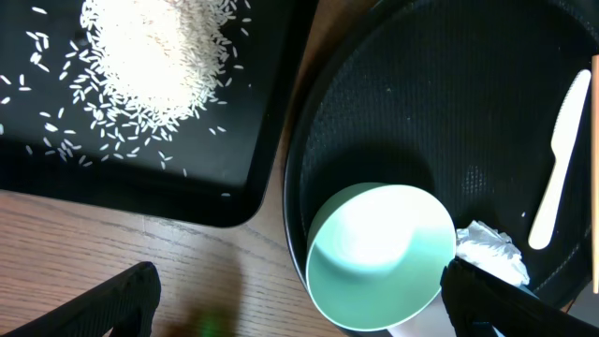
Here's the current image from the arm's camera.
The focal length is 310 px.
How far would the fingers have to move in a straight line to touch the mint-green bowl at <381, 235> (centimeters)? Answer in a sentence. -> The mint-green bowl at <381, 235> lies roughly 19.1 centimeters from the fingertips.
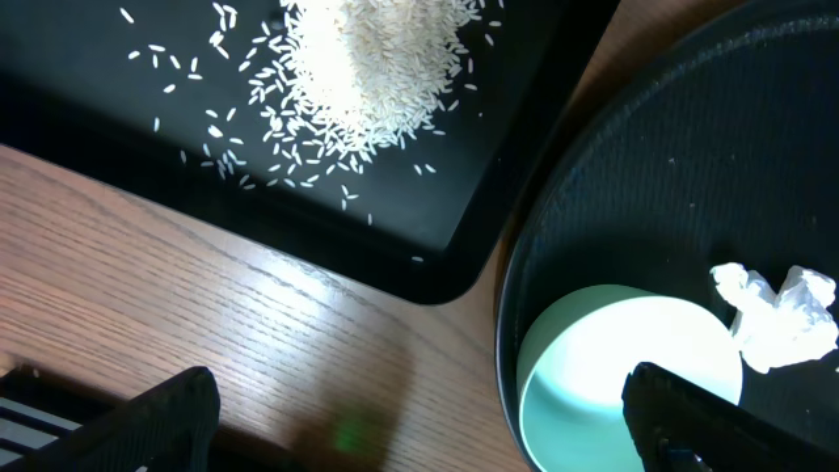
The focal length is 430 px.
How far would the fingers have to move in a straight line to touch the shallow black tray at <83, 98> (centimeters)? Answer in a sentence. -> The shallow black tray at <83, 98> lies roughly 22.1 centimeters from the fingertips.
